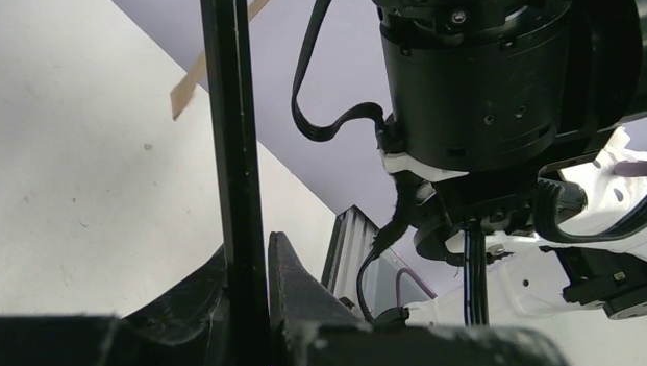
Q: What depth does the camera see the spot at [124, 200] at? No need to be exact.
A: 0.49 meters
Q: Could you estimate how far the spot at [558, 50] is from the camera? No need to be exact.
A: 0.14 meters
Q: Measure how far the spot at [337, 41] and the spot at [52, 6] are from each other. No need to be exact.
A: 0.39 meters
